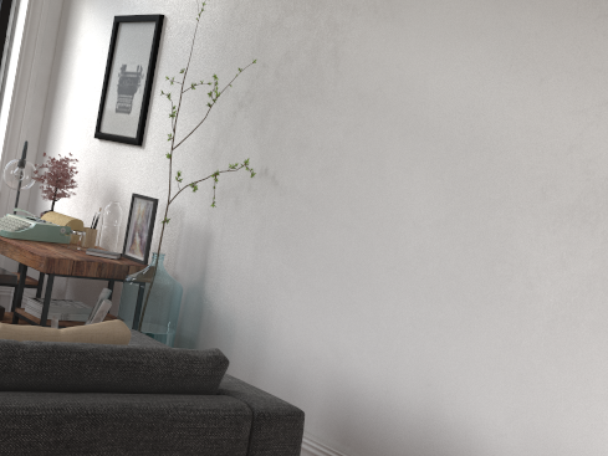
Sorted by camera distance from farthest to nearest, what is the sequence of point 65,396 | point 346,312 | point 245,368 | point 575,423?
1. point 245,368
2. point 346,312
3. point 575,423
4. point 65,396

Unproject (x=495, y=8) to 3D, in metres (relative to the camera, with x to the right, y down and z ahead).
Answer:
(0.77, -0.89, 4.38)

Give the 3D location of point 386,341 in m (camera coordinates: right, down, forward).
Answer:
(0.35, 0.48, 4.72)

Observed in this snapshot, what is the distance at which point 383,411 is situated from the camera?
468 cm

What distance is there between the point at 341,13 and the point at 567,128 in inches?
62.0

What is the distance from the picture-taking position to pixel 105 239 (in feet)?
20.8

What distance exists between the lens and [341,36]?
519 centimetres

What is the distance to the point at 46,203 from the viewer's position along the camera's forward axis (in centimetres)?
775

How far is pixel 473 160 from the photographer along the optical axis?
440cm

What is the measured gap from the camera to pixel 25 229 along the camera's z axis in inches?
250

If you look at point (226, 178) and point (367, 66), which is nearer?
point (367, 66)

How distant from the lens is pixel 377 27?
16.3 feet

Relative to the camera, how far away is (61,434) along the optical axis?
10.3 feet

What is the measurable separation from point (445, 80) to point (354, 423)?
5.01 ft

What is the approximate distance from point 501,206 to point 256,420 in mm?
1360

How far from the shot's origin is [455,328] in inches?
173

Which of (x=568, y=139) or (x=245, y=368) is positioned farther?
(x=245, y=368)

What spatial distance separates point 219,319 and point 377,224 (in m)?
1.31

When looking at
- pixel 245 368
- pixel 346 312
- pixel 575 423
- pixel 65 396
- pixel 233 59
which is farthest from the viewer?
pixel 233 59

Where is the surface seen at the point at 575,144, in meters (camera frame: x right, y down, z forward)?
(0.99, -0.30, 3.99)

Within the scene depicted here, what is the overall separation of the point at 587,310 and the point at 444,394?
0.78 metres

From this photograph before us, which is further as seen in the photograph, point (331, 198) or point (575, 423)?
point (331, 198)

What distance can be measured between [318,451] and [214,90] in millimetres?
1922
